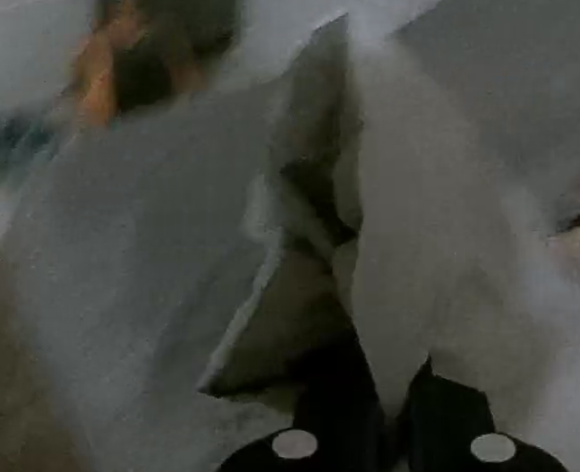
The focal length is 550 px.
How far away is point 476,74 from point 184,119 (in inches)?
9.49

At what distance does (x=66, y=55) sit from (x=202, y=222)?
4.342 feet

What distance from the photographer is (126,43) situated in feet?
4.36

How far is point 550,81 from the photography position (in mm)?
411

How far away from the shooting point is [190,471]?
241 mm

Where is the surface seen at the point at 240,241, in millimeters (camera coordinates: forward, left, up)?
(319, 29, -3)

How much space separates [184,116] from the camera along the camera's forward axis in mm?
405

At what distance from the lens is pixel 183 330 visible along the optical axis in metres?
0.28

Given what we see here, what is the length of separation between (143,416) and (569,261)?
318 mm

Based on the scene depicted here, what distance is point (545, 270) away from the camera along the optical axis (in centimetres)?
37.3

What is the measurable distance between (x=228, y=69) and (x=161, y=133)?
1.43 meters

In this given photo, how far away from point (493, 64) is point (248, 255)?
278 mm

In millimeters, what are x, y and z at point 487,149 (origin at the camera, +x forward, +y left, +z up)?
(388, -146, 64)

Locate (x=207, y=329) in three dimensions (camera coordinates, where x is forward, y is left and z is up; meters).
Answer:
(0.277, 0.043, -0.047)

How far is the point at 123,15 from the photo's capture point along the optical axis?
141.3cm

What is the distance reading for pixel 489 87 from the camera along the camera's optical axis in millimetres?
420

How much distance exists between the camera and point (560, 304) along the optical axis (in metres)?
0.36
